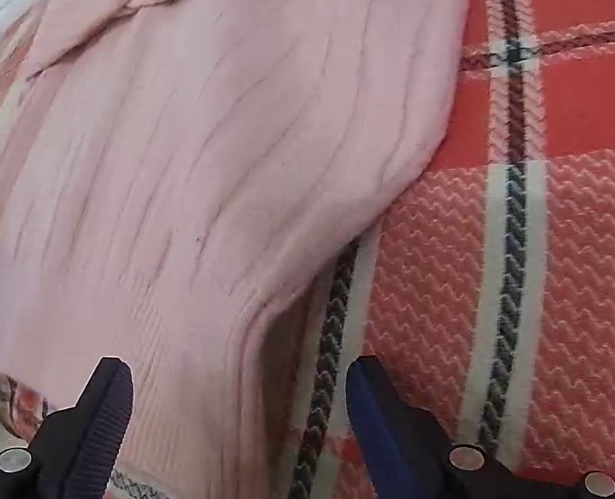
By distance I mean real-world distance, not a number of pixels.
So how far is the spot at (x=547, y=258) from the spot at (x=541, y=168)?
~2.6 centimetres
For the log: distance between the spot at (x=418, y=215) and the spot at (x=571, y=443)?
~7.6 centimetres
closer one? the spot at (x=603, y=115) / the spot at (x=571, y=443)
The spot at (x=571, y=443)
Depth to the spot at (x=541, y=168), please.
~11.9 centimetres
Depth reading at the spot at (x=418, y=215)?
~13.6 centimetres
